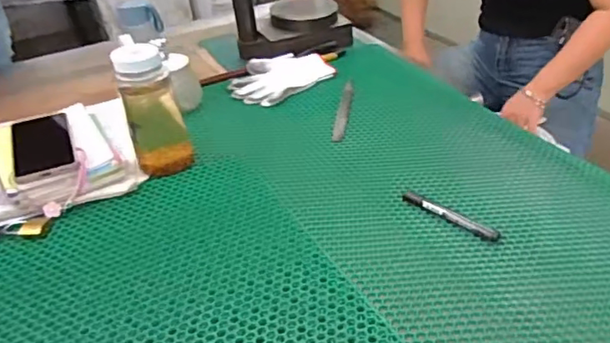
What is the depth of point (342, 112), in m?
0.957
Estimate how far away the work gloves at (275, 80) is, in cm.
103.9
